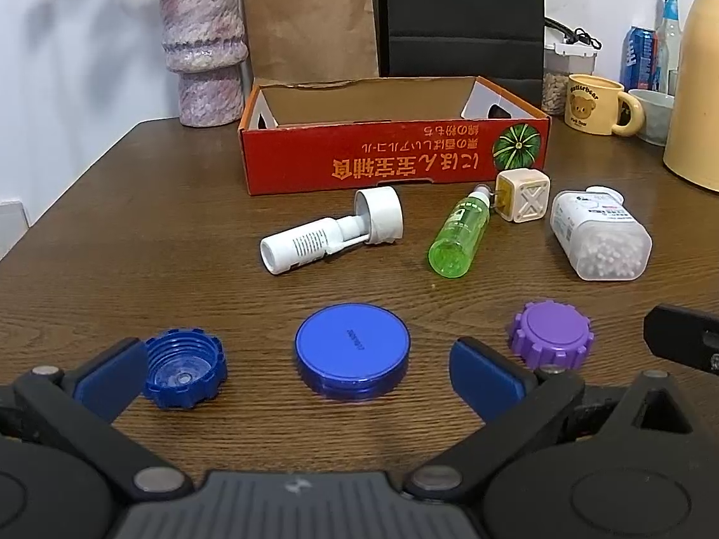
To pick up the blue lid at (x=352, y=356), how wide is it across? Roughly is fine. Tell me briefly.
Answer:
Close to 64 mm.
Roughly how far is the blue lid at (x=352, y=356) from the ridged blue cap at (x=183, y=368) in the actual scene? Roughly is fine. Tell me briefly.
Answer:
Somewhere around 96 mm.
